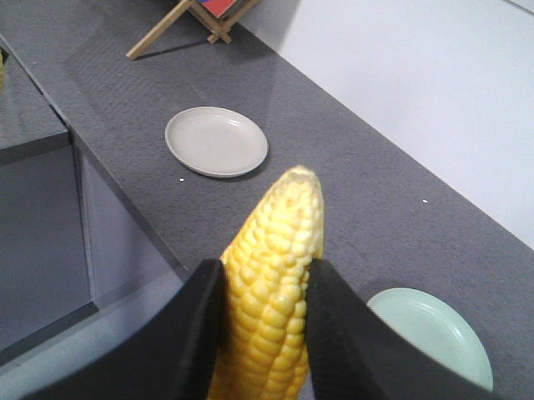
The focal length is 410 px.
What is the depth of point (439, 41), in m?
0.816
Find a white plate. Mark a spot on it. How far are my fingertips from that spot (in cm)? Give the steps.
Where the fingertips would meet: at (267, 292), depth ≈ 12.0 cm
White plate: at (214, 141), depth ≈ 81.7 cm
Ahead = object depth − fingertip depth = 81.7 − 12.0 = 69.7 cm
Right of the fingertips ≈ -10.4 cm
Down from the fingertips ≈ -12.3 cm
Total distance = √(ahead² + right² + down²) = √(69.7² + (-10.4)² + (-12.3)²) = 71.5 cm
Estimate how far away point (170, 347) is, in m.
0.074
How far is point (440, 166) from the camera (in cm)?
90.6
